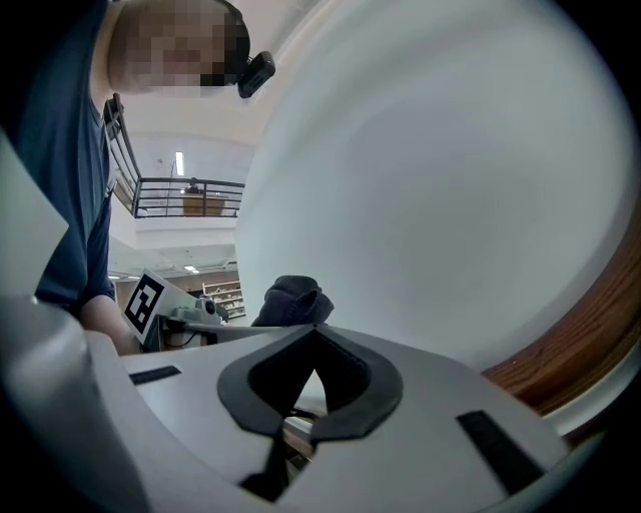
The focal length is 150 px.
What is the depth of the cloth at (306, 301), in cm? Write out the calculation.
Real size: about 6.7 cm
Edges: (264, 301), (331, 301)
Apparent size = 331 - 264 = 67 px
Depth = focal length * real size / apparent size = 150 * 6.7 / 67 = 15.0 cm
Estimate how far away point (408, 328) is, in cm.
19.4
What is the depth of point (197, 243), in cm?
228.2
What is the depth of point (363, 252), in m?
0.250
